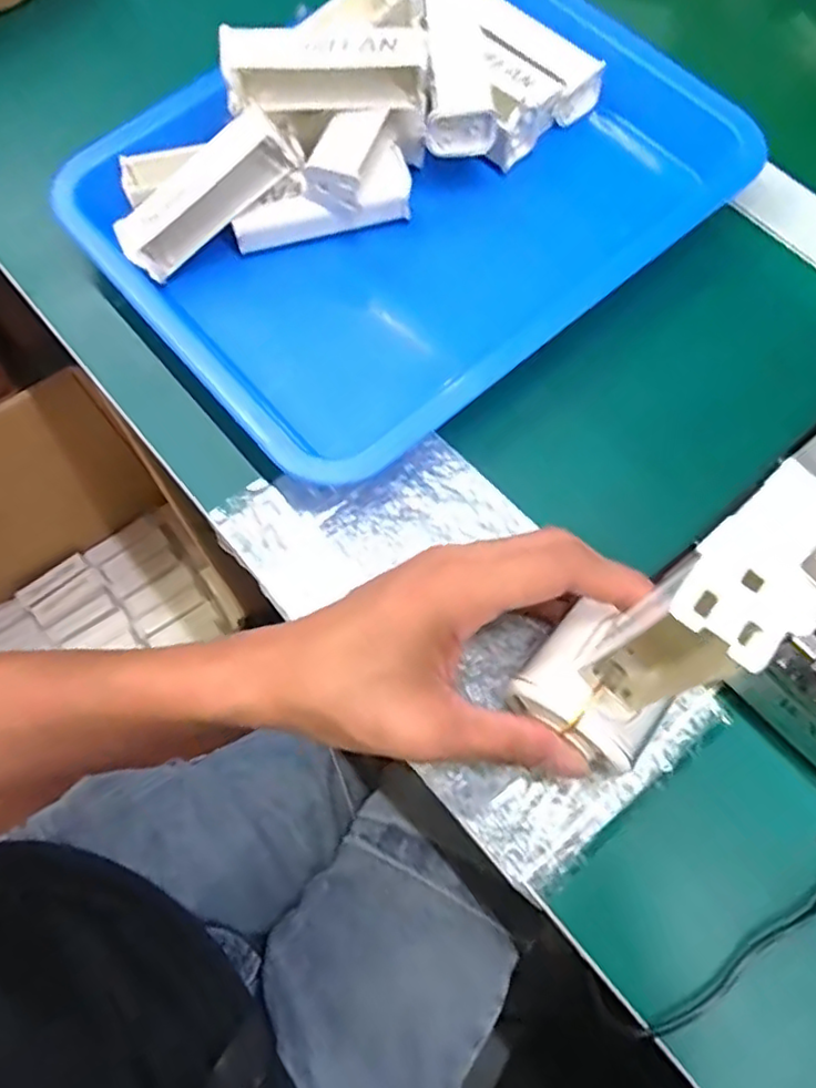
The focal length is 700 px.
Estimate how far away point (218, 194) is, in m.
0.36
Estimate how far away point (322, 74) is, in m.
0.35
